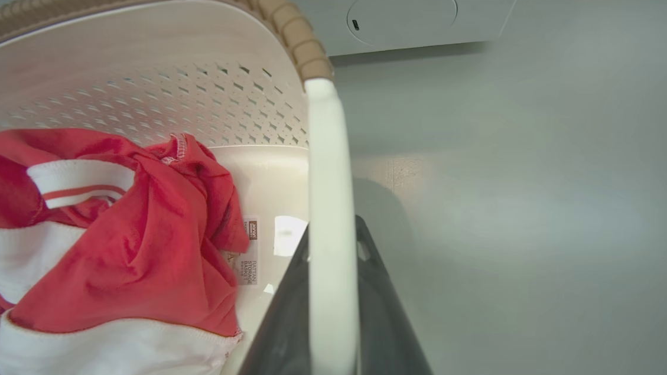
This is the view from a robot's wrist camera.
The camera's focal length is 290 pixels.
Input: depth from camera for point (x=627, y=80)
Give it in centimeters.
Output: Maybe 22.0 centimeters.
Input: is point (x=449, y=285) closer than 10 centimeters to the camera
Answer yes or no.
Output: no
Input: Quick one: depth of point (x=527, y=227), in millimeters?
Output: Estimated at 213 millimeters.
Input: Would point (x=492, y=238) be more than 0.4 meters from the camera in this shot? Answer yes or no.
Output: no
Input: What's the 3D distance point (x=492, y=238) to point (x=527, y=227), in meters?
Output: roughly 0.028 meters
